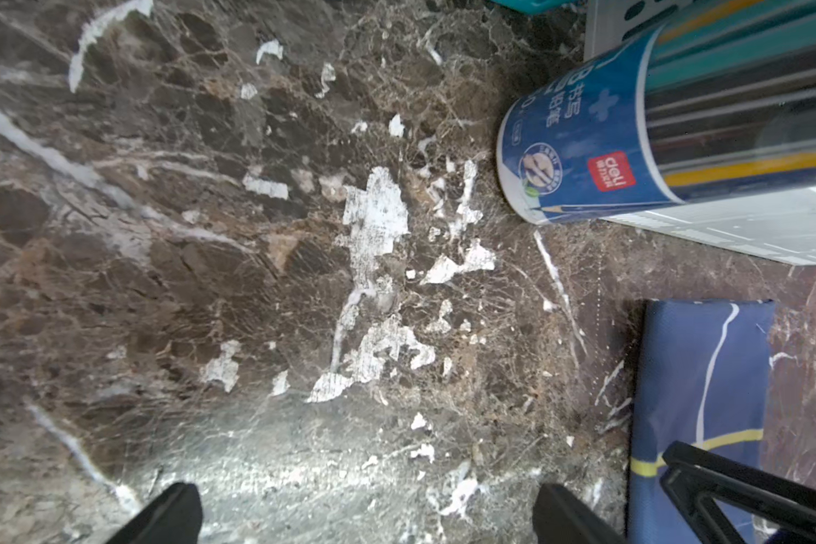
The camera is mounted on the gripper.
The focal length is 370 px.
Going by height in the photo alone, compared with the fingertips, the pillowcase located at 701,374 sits higher.
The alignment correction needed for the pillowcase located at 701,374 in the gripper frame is 240 mm right and 79 mm down.
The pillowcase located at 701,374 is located 292 mm from the end effector's fingertips.
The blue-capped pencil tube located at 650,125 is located 148 mm from the end effector's fingertips.
